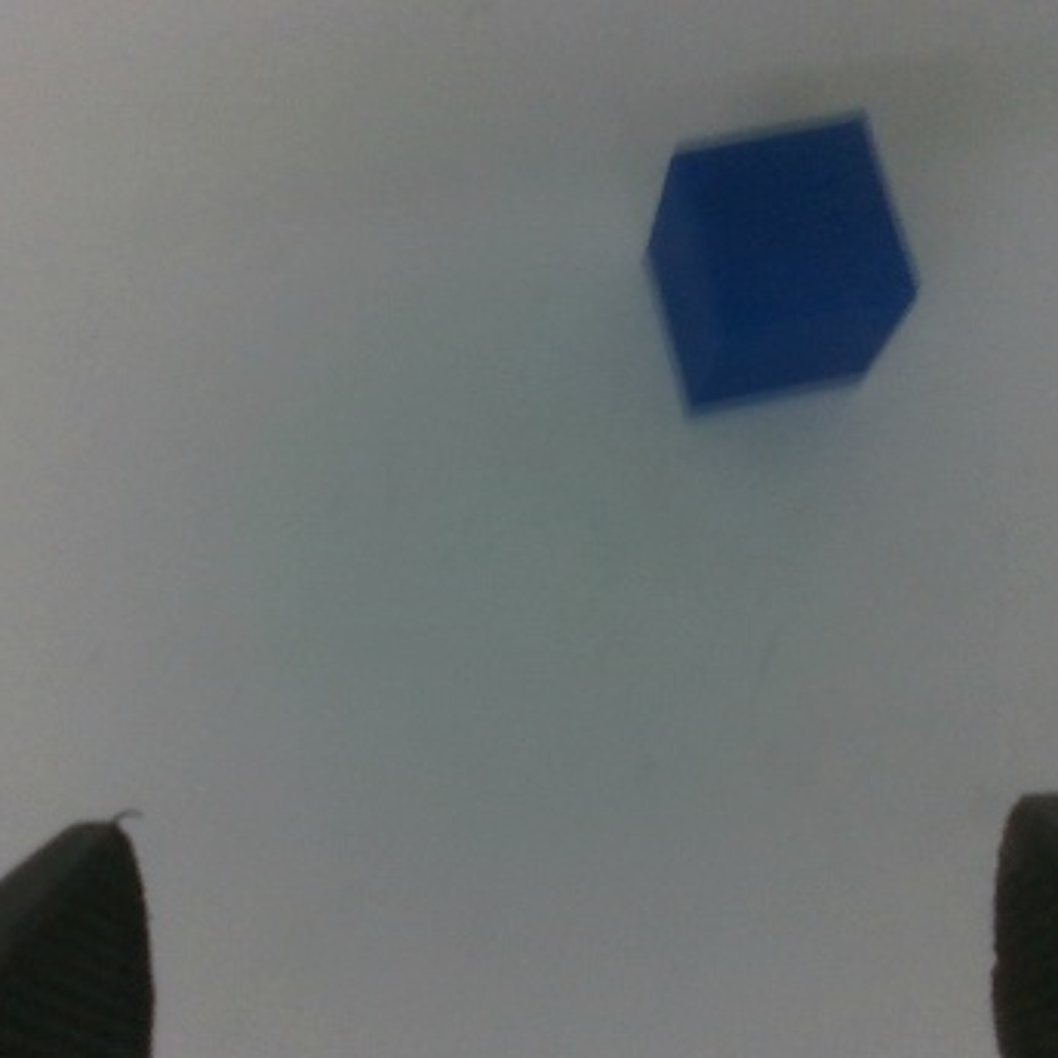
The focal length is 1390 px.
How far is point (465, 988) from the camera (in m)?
0.34
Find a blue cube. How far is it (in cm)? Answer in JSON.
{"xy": [782, 272], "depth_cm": 33.9}
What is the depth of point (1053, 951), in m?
0.10
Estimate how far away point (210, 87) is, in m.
0.41
